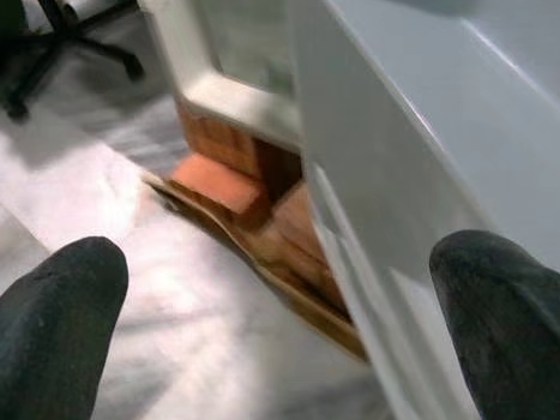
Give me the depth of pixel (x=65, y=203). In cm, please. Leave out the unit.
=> 110.7
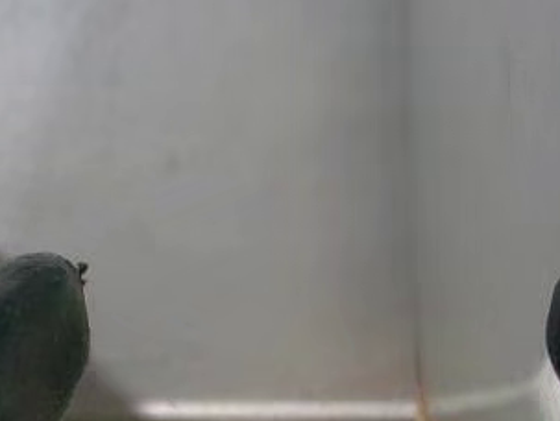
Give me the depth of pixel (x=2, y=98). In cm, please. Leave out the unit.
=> 69.1
